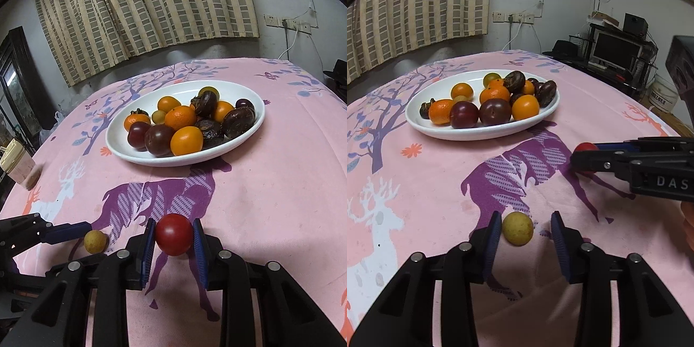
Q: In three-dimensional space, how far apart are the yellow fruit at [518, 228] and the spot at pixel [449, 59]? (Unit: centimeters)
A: 66.4 cm
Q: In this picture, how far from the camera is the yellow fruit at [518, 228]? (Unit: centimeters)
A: 11.5 cm
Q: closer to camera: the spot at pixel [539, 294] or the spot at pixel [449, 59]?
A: The spot at pixel [539, 294]
